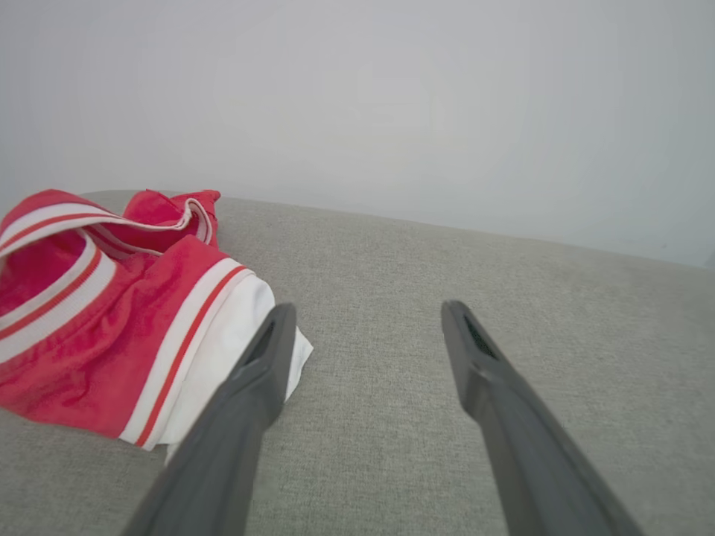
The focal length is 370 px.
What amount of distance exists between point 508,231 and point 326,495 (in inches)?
20.97

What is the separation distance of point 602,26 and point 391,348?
0.506m

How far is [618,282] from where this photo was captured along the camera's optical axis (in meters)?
0.361

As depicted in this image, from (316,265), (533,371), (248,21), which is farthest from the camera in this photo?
(248,21)

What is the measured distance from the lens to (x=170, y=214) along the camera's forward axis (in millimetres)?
261

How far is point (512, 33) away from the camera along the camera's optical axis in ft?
1.477

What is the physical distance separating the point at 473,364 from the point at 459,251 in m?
0.312

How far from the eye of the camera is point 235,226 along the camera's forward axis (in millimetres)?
385

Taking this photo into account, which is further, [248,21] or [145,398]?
[248,21]

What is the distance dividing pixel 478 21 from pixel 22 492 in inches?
23.23

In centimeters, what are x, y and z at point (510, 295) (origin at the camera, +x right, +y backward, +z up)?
(13.7, -32.5, -2.5)

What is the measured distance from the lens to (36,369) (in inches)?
6.03

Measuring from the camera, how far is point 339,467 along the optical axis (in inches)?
7.78

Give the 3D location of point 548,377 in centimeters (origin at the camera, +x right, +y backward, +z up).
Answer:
(13.4, -25.4, -7.7)

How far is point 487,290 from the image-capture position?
32.8 cm

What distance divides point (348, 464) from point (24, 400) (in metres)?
0.150

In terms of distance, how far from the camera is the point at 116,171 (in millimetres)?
564

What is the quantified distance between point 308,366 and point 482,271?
0.198 m

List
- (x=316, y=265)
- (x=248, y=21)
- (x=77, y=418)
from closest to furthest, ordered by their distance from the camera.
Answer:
1. (x=77, y=418)
2. (x=316, y=265)
3. (x=248, y=21)

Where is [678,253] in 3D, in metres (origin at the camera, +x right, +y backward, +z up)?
(0.588, -0.635, 0.026)

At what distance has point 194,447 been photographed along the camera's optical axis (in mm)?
67

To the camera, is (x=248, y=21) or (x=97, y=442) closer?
(x=97, y=442)

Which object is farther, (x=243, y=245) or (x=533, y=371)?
(x=243, y=245)
